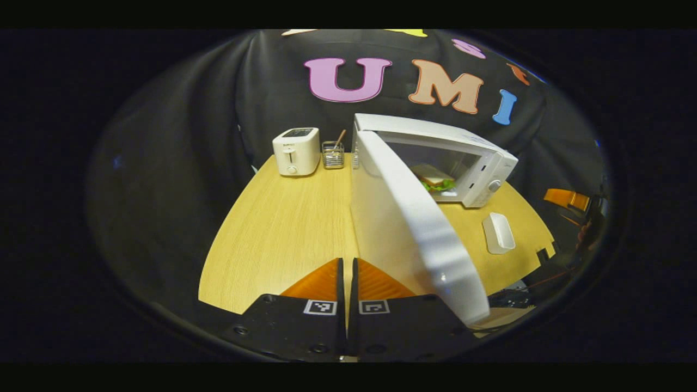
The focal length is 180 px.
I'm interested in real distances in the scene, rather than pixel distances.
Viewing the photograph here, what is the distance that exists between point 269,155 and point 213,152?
0.934ft

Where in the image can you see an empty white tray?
(499,232)

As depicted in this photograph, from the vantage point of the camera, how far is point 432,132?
32.0cm

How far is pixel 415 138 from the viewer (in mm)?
297

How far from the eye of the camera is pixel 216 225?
1.835 feet

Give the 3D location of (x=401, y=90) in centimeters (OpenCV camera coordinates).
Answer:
(20.2, -47.3, 51.9)

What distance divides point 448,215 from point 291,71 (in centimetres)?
79.2

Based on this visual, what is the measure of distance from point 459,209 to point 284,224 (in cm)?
49.8

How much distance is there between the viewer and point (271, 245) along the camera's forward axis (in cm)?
33.9

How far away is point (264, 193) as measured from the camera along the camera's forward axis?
1.609ft

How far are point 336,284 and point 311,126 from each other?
70.6cm

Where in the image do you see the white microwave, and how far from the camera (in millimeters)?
[452, 142], 299 millimeters

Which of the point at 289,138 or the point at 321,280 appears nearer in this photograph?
the point at 321,280

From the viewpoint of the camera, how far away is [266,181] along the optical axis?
0.547 meters

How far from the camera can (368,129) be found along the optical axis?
0.291 metres

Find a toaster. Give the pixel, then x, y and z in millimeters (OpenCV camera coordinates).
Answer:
(295, 150), at (-159, -167, 491)

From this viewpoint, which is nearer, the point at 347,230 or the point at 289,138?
the point at 347,230

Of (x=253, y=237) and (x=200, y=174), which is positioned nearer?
(x=253, y=237)

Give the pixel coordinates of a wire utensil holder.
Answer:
(333, 153)

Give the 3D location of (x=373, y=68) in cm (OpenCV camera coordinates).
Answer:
(9.4, -54.2, 46.1)

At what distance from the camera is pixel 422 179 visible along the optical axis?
43.4cm
